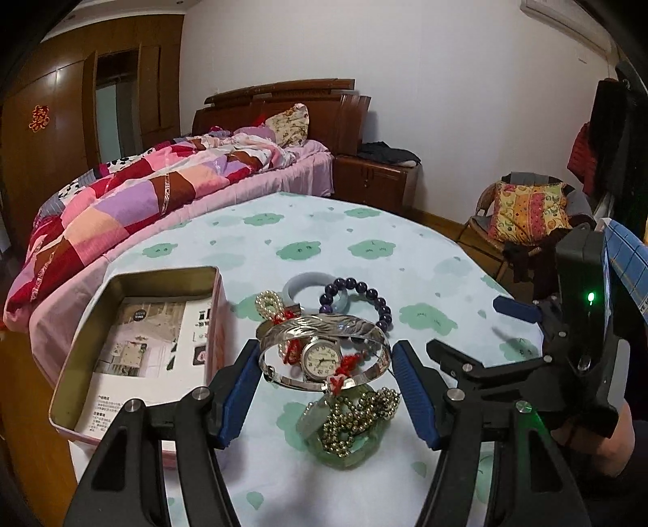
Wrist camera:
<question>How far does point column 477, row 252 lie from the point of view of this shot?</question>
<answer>About 107.9 cm.</answer>
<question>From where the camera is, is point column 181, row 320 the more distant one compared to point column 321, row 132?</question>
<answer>No.</answer>
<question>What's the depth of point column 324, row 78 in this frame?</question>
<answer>About 165.0 cm.</answer>
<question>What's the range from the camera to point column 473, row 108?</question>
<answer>About 126.5 cm.</answer>
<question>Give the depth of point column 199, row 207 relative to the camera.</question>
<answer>About 90.4 cm.</answer>
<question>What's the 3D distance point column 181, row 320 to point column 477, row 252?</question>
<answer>About 125.5 cm.</answer>
